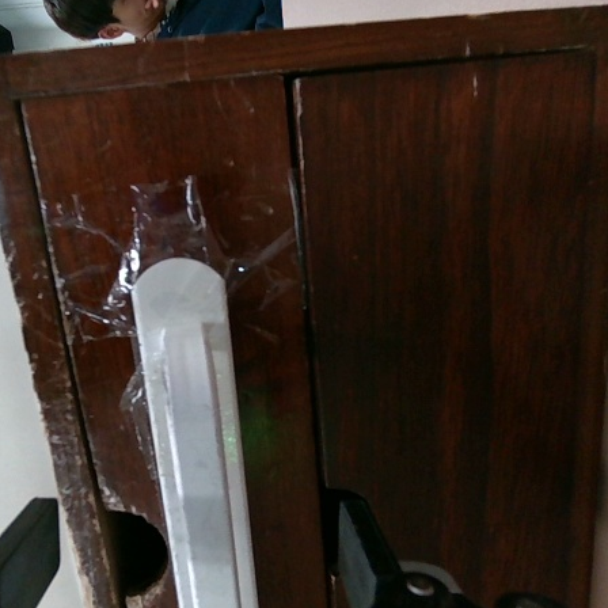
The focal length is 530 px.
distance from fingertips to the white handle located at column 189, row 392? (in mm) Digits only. 33
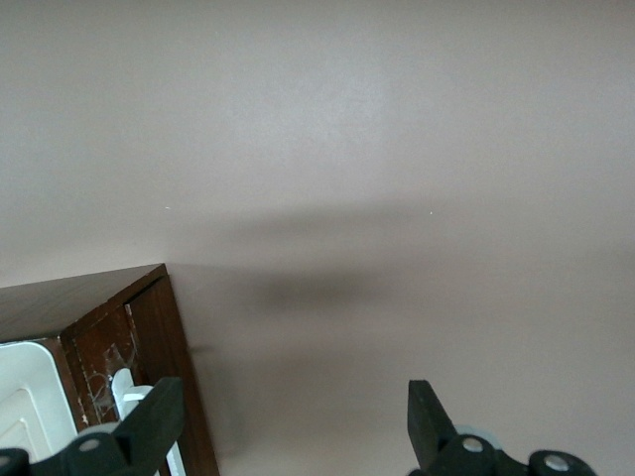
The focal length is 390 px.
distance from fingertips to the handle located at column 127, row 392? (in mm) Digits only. 274
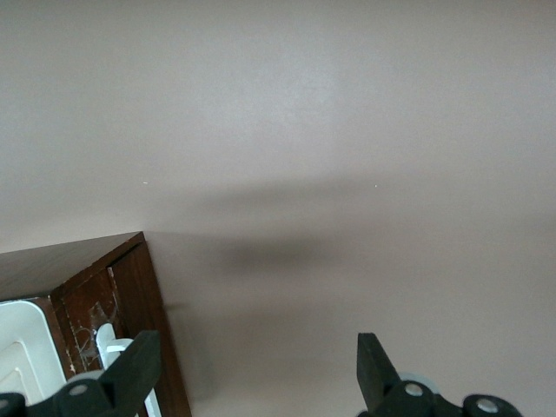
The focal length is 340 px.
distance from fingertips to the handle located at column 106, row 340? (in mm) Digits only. 277
